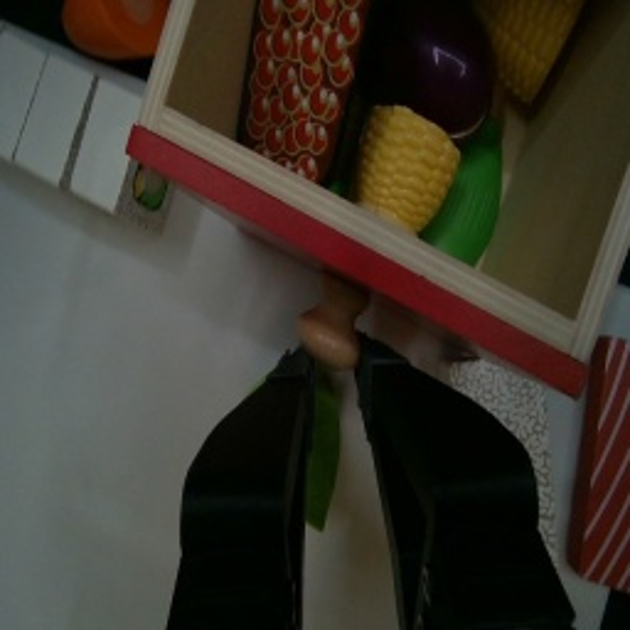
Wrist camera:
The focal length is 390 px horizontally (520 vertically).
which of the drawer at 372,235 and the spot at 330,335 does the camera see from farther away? That would be the spot at 330,335.
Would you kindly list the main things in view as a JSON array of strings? ["black gripper fingers", "wooden drawer with red front edge", "round wooden knob", "yellow toy corn pieces", "shiny dark purple item", "green toy item", "box with red round pattern", "orange object", "green leaf-shaped object", "red striped object", "white surface"]
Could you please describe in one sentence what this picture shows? A black two-fingered gripper is at the round wooden knob of an open drawer with a red front edge, which holds toy food such as corn and a shiny dark purple item.
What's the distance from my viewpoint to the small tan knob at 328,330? Close to 12.5 cm.
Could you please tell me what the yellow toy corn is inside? The open wooden drawer.
